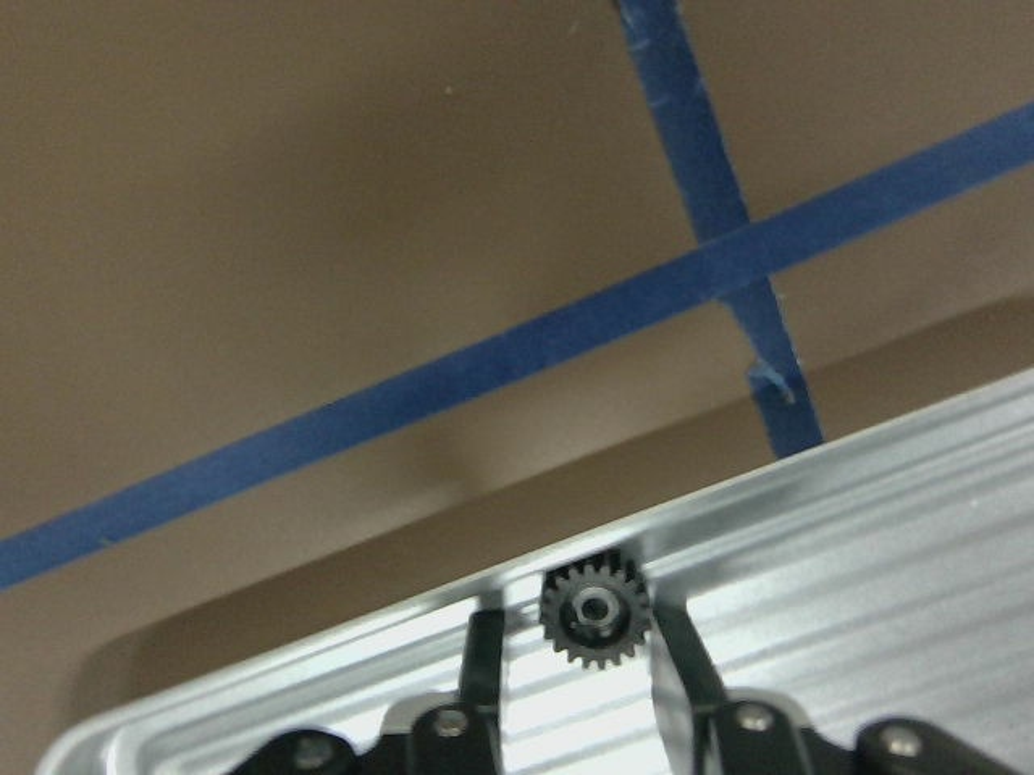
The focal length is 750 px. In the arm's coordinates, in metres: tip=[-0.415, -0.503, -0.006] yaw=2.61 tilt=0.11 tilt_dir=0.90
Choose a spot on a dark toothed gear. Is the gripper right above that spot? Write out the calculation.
Dark toothed gear: pixel (593, 606)
Spot straight below the gripper: (575, 657)
Error right in the picture ≈ 0.003 m
Error up in the picture ≈ 0.017 m
Picture right, in the arm's axes = (cos(yaw), sin(yaw)) = (cos(2.61), sin(2.61)) = (-0.862, 0.507)
Picture up, in the arm's axes = (-sin(yaw), cos(yaw)) = (-0.507, -0.862)
Move = error right × picture right + error up × picture up = 0.003 × (-0.862, 0.507) + 0.017 × (-0.507, -0.862) = (-0.011, -0.013) m
Goal = tip + move = (-0.415, -0.503) + (-0.011, -0.013) = (-0.426, -0.516) m
Distance to move = √((-0.011)² + (-0.013)²) = 0.017 m
Lined up (within 0.02 m)? 0.017 < 0.02, so yes
